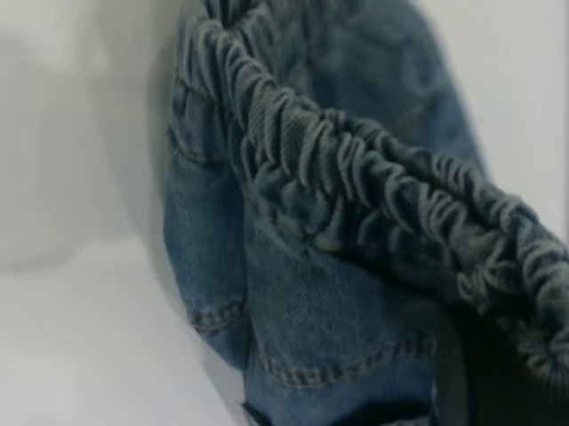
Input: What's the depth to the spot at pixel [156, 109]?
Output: 182 millimeters.
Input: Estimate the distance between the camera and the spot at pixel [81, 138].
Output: 172 millimeters.
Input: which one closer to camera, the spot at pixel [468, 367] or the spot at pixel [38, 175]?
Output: The spot at pixel [468, 367].
